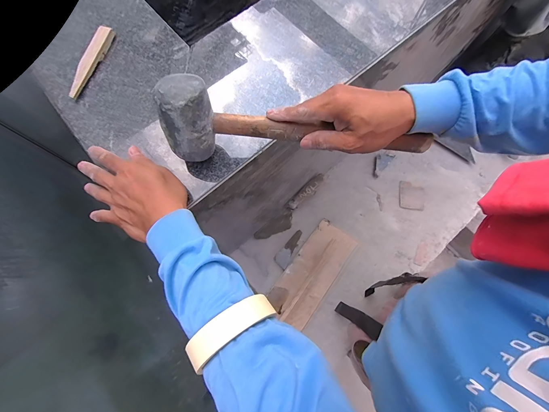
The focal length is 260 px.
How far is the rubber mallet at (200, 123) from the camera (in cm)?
32.8
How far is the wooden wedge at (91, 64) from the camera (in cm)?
41.3
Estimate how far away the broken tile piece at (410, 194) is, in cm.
82.1
